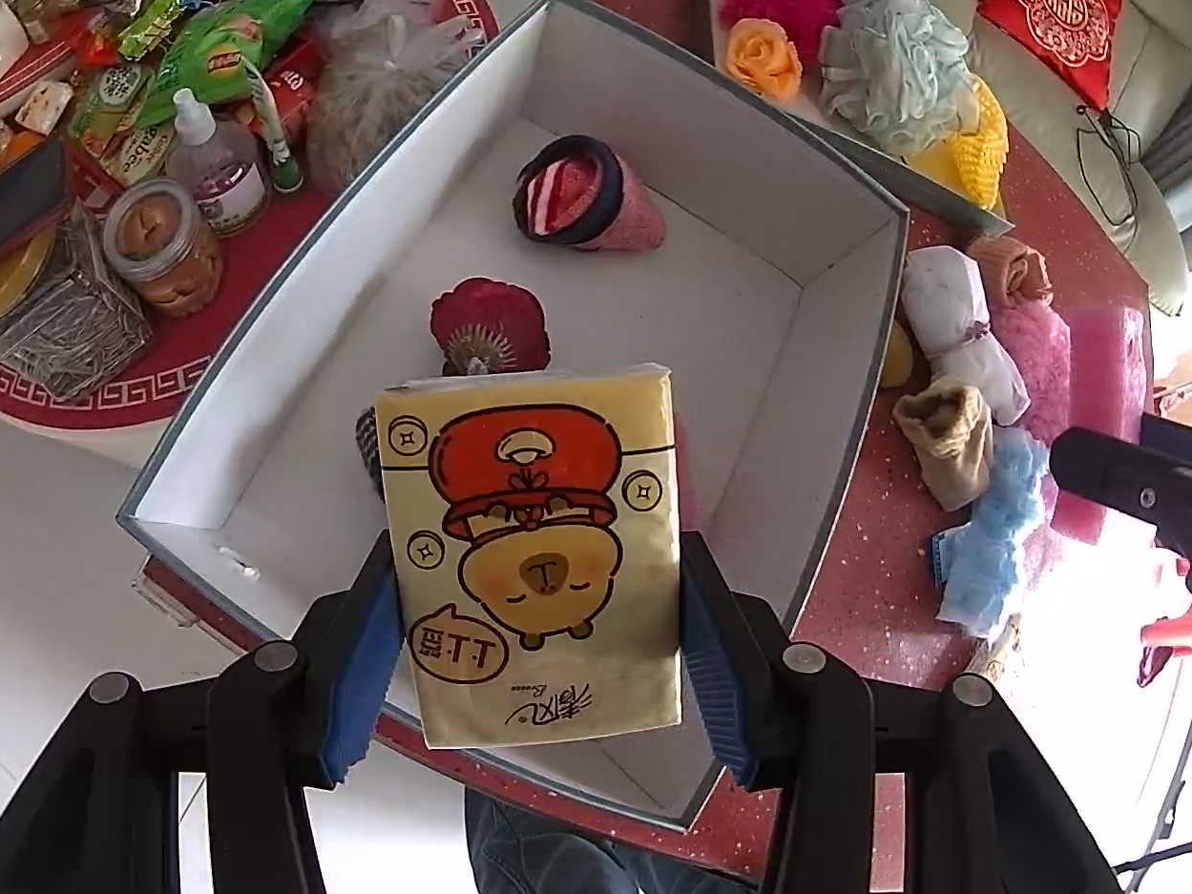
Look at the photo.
(1) Ignore everything else; how wide is the yellow tissue pack at x=533, y=491? I need it in inches. Number only.
Solution: 2.0
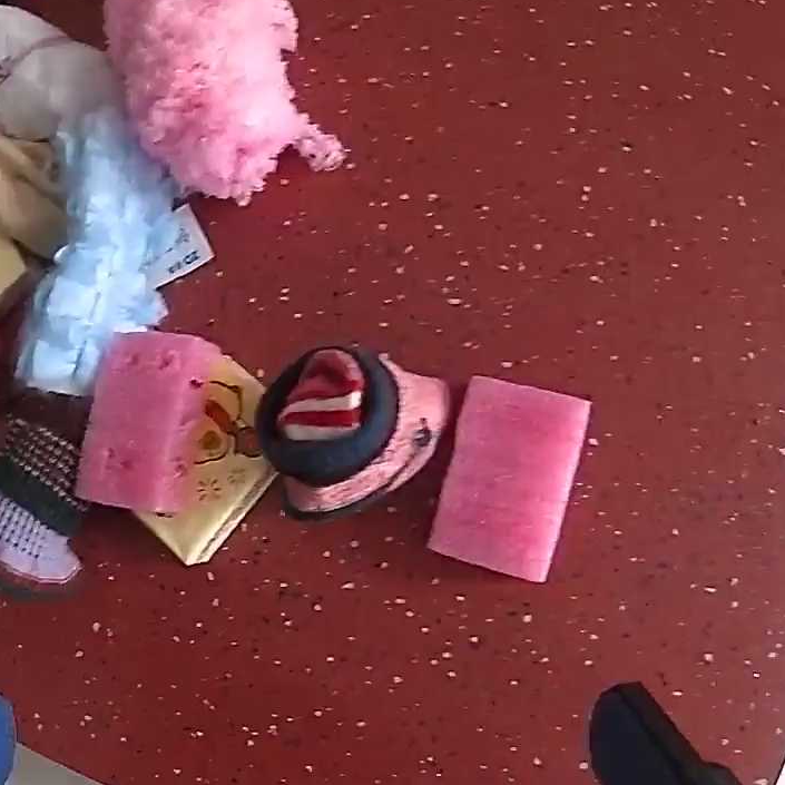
(2) Ignore everything else; how wide is the pink foam block at x=517, y=445? I need it in inches. Number only.
Solution: 1.8
